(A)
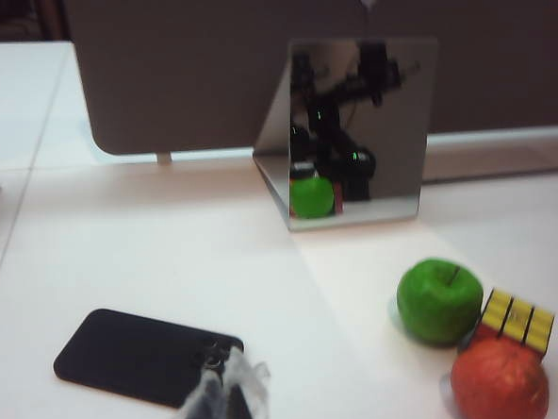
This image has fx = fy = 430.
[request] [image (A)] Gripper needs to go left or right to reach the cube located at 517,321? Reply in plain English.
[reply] Right!
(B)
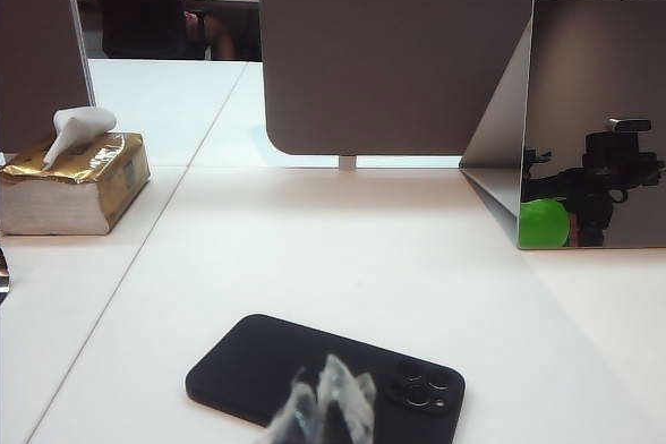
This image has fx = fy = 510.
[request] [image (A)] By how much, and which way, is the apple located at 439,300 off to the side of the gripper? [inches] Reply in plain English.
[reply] Best guess: 6.8 inches right.
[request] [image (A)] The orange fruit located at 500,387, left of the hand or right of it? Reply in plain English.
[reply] Right!
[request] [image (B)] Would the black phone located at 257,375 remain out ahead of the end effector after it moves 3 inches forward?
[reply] Yes.
